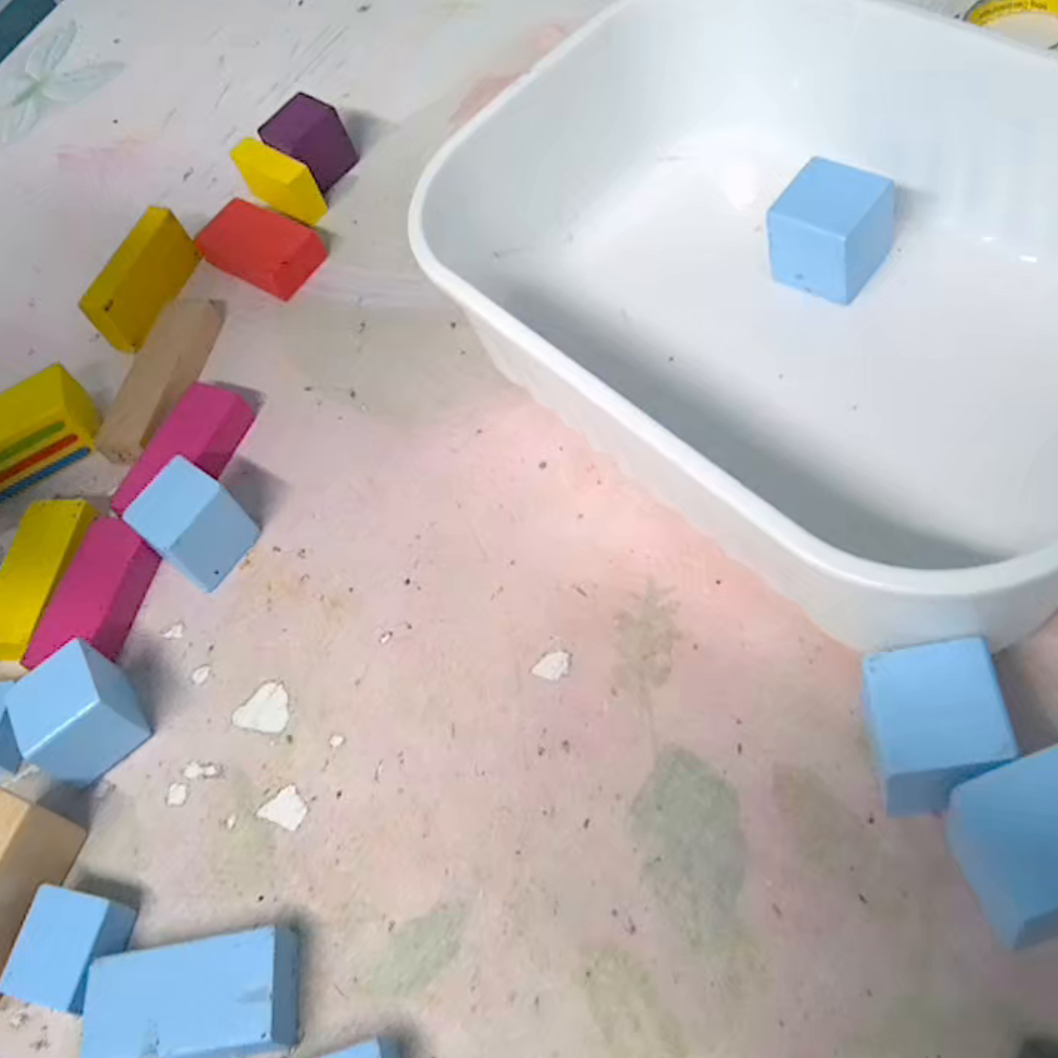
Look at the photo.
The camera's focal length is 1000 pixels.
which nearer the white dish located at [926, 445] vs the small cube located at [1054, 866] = the small cube
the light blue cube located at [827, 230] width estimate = 1.7 inches
